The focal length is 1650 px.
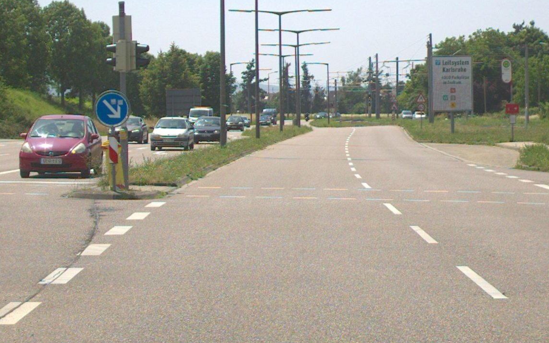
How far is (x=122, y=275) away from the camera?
15749 millimetres

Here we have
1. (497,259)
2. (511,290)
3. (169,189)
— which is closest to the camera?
(511,290)

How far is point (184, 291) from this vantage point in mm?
14323

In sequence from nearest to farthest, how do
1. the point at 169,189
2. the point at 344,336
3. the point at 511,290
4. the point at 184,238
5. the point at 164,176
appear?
the point at 344,336 < the point at 511,290 < the point at 184,238 < the point at 169,189 < the point at 164,176

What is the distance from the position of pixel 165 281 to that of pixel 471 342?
4.83 metres

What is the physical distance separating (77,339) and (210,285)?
145 inches

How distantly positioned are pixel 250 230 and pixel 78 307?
848cm

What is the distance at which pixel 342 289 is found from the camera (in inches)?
569

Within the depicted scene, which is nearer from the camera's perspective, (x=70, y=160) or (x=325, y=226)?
(x=325, y=226)

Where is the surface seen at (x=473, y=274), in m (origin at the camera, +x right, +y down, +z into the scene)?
(1.92, 0.99, 15.89)

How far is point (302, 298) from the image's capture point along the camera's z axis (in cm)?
1384

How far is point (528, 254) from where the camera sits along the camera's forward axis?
18193 mm

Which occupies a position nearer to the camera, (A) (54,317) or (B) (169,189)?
(A) (54,317)

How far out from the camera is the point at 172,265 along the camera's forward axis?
16.8 meters

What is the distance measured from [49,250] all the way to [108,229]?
3055mm

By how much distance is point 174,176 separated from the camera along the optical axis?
35.6 m

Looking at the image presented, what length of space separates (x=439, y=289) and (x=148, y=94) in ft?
54.4

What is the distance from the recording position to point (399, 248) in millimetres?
18781

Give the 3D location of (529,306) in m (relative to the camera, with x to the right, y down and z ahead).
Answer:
(2.04, 1.08, 13.17)

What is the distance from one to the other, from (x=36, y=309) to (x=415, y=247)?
6971 millimetres

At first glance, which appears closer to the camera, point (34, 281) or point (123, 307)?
point (123, 307)

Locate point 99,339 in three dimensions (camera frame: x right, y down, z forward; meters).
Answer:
(-1.19, 1.13, 11.22)

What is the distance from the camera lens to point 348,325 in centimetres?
1180
